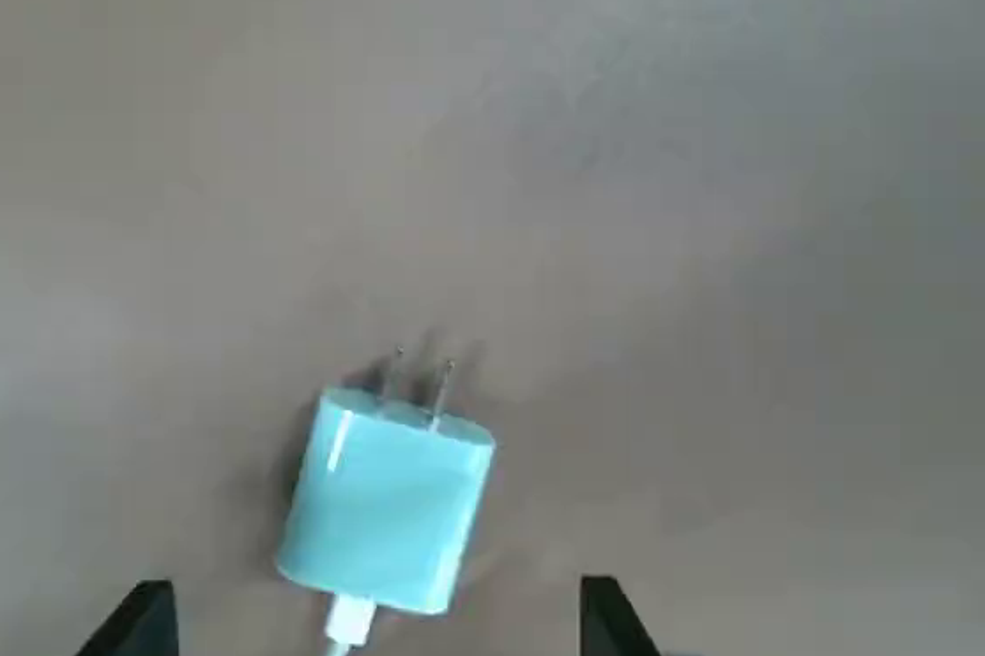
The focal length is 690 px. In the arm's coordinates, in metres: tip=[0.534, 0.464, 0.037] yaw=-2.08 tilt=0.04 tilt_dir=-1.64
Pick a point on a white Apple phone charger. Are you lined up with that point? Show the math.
White Apple phone charger: pixel (384, 495)
Where the gripper would land: (384, 576)
Offset right in the picture: about 0.001 m
Offset up in the picture: about 0.019 m
Picture right, in the arm's axes = (cos(yaw), sin(yaw)) = (cos(-2.08), sin(-2.08)) = (-0.487, -0.873)
Picture up, in the arm's axes = (-sin(yaw), cos(yaw)) = (0.873, -0.487)
Move = offset right * picture right + offset up * picture up = 0.001 * (-0.487, -0.873) + 0.019 * (0.873, -0.487) = (0.016, -0.010) m
Target = tip + move = (0.534, 0.464) + (0.016, -0.010) = (0.550, 0.454) m
Distance to move = sqrt(0.016^2 + (-0.010)^2) = 0.019 m
Lined up (within 0.02 m)? 0.019 < 0.02, so yes
